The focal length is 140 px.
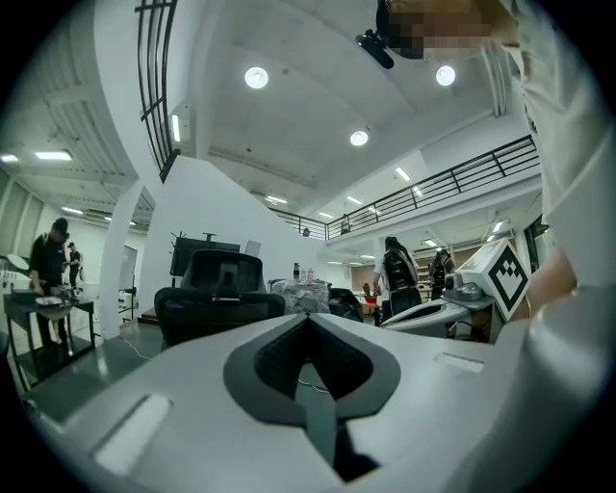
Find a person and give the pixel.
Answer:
(48,266)

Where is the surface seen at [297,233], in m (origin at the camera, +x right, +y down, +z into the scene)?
(-0.269, -0.226, 3.923)

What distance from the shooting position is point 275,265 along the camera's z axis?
319.7cm

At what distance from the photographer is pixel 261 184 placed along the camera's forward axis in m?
7.33

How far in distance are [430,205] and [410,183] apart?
13.762 ft

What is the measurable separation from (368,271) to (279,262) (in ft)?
22.13

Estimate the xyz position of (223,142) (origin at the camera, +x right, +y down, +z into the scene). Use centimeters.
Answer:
(-342.8, -408.0, 474.0)

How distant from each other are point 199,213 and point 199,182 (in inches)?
29.21

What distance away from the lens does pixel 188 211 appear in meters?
2.37

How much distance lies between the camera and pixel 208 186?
268.3 cm

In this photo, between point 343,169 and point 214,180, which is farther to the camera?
point 343,169

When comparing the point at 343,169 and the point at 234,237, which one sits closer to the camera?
the point at 234,237

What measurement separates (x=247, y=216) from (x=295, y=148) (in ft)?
12.98

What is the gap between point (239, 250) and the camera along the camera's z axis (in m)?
2.63

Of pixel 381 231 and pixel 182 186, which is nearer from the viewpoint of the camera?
pixel 182 186

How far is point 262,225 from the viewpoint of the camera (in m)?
3.27

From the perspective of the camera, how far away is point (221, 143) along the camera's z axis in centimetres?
481.0

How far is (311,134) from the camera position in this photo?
461.8 cm
